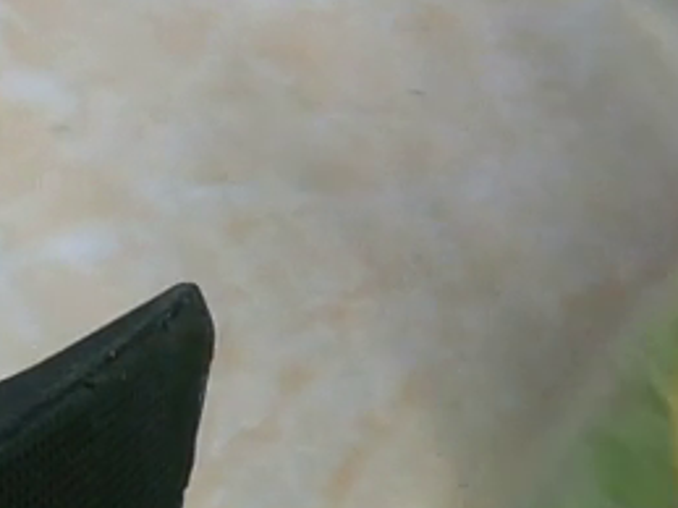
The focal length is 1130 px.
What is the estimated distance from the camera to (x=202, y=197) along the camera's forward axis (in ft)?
1.314

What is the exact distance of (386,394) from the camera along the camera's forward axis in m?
0.391

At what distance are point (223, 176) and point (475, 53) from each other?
4.66 inches

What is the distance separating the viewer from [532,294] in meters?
0.419

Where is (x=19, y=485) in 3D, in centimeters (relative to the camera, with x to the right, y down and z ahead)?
(-2.6, 1.9, 10.1)

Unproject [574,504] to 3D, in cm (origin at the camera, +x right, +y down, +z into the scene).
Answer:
(7.2, 7.5, 34.1)

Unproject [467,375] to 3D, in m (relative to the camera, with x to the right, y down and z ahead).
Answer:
(0.046, 0.042, 0.401)

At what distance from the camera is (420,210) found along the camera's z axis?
42.0 centimetres

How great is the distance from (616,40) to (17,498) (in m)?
0.417

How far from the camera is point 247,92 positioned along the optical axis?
42.0 cm

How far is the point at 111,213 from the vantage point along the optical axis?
0.390 metres

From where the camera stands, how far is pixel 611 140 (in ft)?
1.490

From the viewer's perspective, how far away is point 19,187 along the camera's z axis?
1.266 feet

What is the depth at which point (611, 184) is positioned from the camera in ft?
1.465

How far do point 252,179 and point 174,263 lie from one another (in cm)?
4.2
